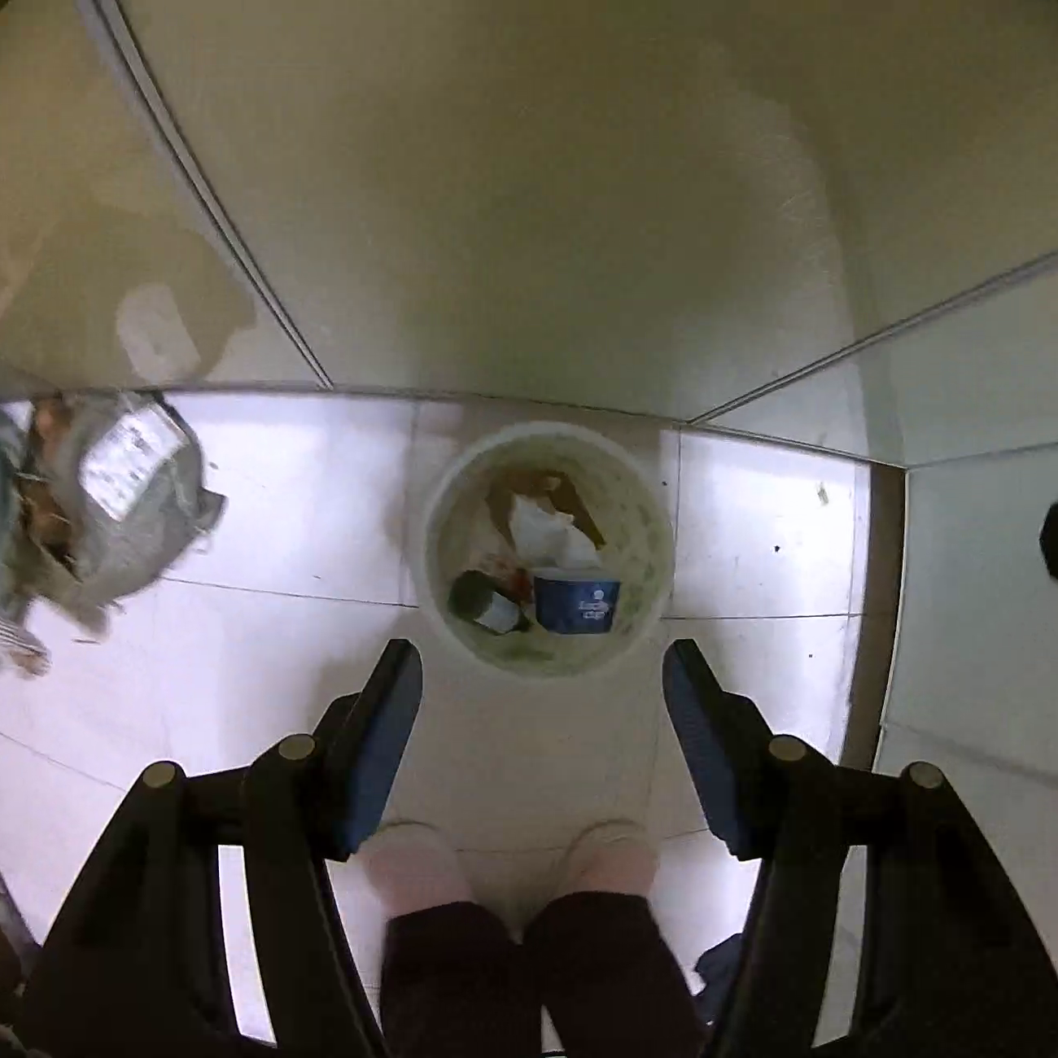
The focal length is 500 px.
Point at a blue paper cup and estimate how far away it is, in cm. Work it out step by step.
Position in the image: (571, 601)
Endpoints: (535, 601), (617, 601)
Size in pixels = 617 − 535 = 82 px
Actual size ≈ 6.4 cm
Distance = focal length × actual size ÷ size in pixels = 500 × 6.4 ÷ 82 = 39.0 cm
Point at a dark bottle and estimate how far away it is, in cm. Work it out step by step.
Position in the image: (476, 596)
Endpoints: (456, 579), (508, 631)
Size in pixels = √((508 − 456)² + (631 − 579)²) = 74 px
Actual size ≈ 6.0 cm
Distance = focal length × actual size ÷ size in pixels = 500 × 6.0 ÷ 74 = 40.5 cm
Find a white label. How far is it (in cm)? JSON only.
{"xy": [124, 461], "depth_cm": 37.4}
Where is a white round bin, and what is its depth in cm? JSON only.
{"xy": [621, 501], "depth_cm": 38.8}
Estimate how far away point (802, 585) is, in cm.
58.3
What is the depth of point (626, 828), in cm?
51.9
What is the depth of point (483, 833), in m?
0.495
